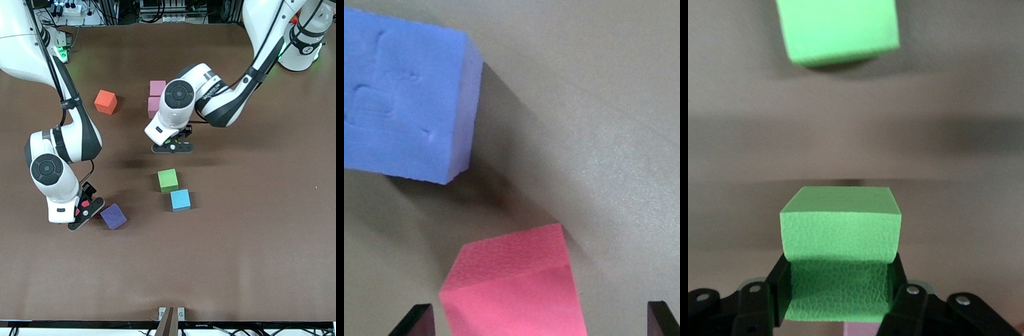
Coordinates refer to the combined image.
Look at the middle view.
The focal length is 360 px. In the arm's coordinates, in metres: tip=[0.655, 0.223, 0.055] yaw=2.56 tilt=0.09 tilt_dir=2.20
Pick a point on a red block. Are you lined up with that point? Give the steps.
Red block: pixel (518, 324)
Spot straight below the gripper: (542, 307)
Error right in the image ≈ -0.011 m
Error up in the image ≈ 0.000 m
Image right, in the arm's axes = (cos(yaw), sin(yaw)) = (cos(2.56), sin(2.56)) = (-0.836, 0.549)
Image up, in the arm's axes = (-sin(yaw), cos(yaw)) = (-0.549, -0.836)
Move = error right × image right + error up × image up = -0.011 × (-0.836, 0.549) + 0.000 × (-0.549, -0.836) = (0.009, -0.006) m
Goal = tip + move = (0.655, 0.223) + (0.009, -0.006) = (0.664, 0.217) m
Length of the move = √(0.009² + (-0.006)²) = 0.011 m
Lined up (within 0.02 m)? 0.011 < 0.02, so yes
